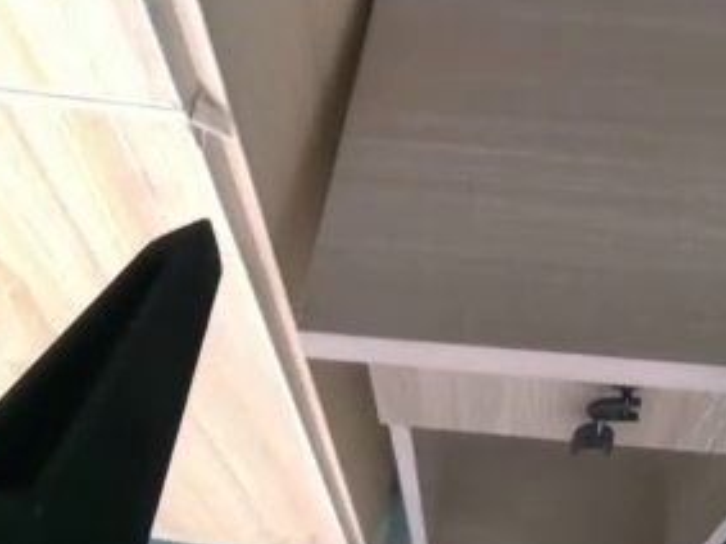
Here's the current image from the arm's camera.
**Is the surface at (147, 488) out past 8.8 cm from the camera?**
yes

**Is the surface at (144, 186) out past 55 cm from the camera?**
no

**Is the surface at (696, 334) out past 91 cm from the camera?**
no

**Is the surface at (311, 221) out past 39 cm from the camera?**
yes

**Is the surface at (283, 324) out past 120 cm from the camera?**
no

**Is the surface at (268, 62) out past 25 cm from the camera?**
yes

